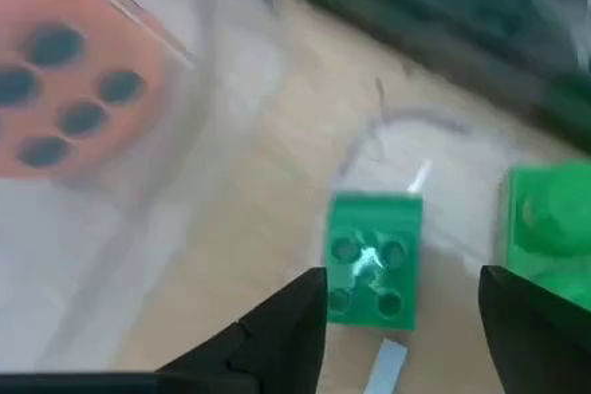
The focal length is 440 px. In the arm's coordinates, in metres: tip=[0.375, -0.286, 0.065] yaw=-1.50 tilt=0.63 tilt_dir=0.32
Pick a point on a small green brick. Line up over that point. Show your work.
Small green brick: at (375, 260)
Going straight down, the gripper lands at: (409, 289)
Offset right in the image ~ -0.010 m
Offset up in the image ~ 0.009 m
Image right, in the arm's axes = (cos(yaw), sin(yaw)) = (cos(-1.50), sin(-1.50)) = (0.071, -0.997)
Image up, in the arm's axes = (-sin(yaw), cos(yaw)) = (0.997, 0.071)
Move = offset right * image right + offset up * image up = -0.010 * (0.071, -0.997) + 0.009 * (0.997, 0.071) = (0.008, 0.011) m
Target = tip + move = (0.375, -0.286) + (0.008, 0.011) = (0.383, -0.275) m
Distance to move = sqrt(0.008**2 + 0.011**2) = 0.014 m
Already lined up (within 0.02 m)? 0.014 < 0.02, so yes
